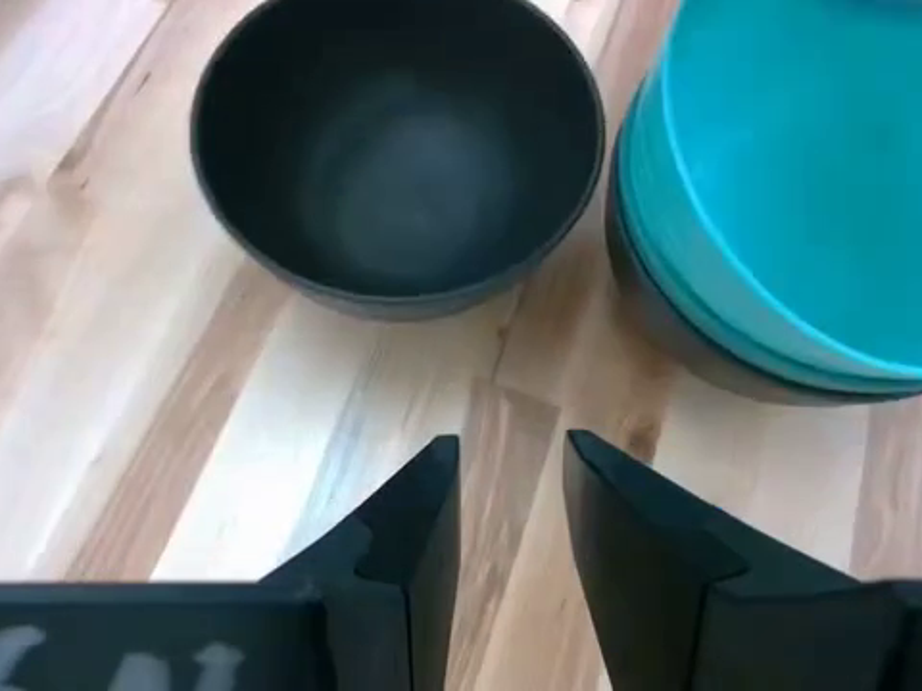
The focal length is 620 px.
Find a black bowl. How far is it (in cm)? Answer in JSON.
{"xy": [396, 135], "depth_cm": 29.2}
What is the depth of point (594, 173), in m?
0.218
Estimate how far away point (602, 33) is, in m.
0.340
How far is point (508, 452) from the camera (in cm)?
26.3
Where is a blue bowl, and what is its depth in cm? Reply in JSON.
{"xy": [844, 125], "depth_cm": 25.7}
